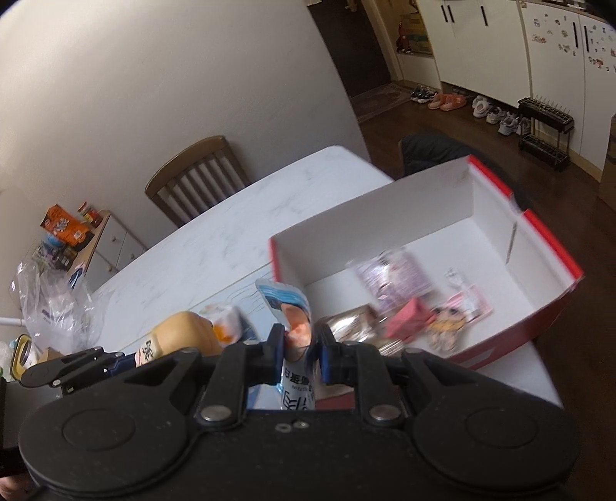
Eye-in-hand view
Operator: depth of pixel (113, 319) relative to pixel (342, 217), how much more
Give it in millimetres.
Robot: 262 mm behind.
Operator: Estimate the extra distance from the camera to pixel (508, 293) compared with pixel (294, 328). Give it in millimetres.
Robot: Around 154 mm, I think.
Operator: Along the viewing direction, how far away is pixel (427, 325) in millimetres?
Robot: It's about 283 mm away.
